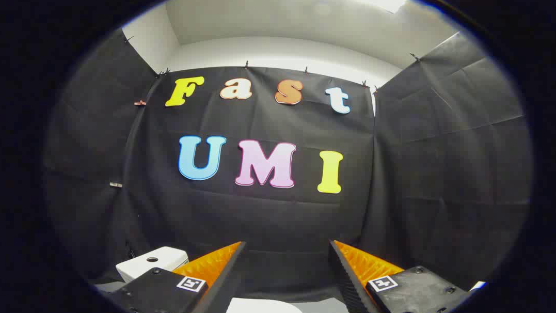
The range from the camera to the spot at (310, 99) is 44.2 inches.
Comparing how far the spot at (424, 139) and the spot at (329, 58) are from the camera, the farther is the spot at (329, 58).
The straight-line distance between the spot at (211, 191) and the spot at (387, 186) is 43.5 inches.
